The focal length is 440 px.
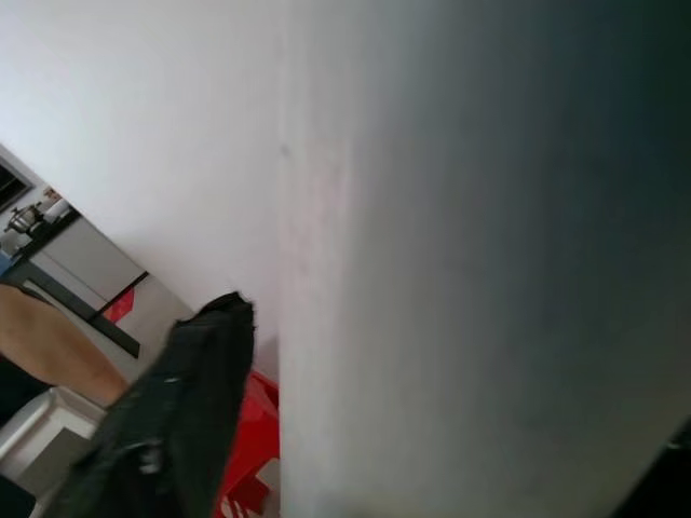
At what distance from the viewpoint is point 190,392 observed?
0.223 feet

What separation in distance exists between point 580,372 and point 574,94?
0.107ft

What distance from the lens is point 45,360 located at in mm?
804

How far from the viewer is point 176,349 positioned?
0.251 feet

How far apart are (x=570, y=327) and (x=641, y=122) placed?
0.03 meters

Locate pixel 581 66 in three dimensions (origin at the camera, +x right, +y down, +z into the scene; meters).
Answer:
(0.028, -0.022, 0.051)

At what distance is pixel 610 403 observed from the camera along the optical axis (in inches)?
1.95

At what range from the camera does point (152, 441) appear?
60 mm

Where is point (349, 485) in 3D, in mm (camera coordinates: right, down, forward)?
(1, 32, 61)

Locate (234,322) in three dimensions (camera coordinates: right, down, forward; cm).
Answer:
(-2.3, 1.4, 9.0)

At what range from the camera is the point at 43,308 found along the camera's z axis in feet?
2.66

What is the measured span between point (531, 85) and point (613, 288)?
0.03 m

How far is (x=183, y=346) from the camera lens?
77 mm

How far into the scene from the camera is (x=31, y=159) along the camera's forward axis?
0.83 m

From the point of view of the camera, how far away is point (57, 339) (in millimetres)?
813
